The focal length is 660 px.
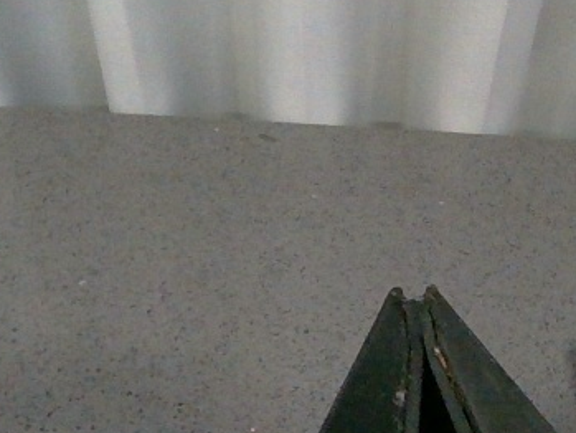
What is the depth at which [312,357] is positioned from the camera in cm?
37.8

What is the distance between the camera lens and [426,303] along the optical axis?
0.092 meters

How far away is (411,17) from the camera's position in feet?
1.713

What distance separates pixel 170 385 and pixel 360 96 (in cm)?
30.7

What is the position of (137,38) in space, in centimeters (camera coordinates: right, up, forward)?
(-12.2, 14.5, 53.9)

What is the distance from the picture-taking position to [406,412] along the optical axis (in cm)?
7.3

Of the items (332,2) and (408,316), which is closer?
(408,316)

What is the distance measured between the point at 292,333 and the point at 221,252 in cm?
8.6

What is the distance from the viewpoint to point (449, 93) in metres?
0.549

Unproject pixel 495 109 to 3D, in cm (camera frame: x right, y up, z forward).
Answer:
(17.9, 9.2, 55.0)

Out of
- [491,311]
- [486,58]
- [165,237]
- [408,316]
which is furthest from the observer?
[486,58]

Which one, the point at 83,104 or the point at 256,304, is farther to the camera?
the point at 83,104

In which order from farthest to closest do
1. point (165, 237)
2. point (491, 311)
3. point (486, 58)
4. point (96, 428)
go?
point (486, 58) → point (165, 237) → point (491, 311) → point (96, 428)

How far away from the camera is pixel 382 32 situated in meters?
0.531

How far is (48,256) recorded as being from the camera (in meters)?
0.445

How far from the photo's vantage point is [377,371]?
0.079 metres

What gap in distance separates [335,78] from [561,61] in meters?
0.197

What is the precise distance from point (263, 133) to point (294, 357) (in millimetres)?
245

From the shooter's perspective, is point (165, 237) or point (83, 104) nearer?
point (165, 237)

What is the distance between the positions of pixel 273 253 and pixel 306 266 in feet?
0.083

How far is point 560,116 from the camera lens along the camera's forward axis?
1.904 ft

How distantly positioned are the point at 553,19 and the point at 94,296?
405mm

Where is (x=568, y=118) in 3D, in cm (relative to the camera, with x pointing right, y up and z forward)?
(25.9, 9.0, 58.3)
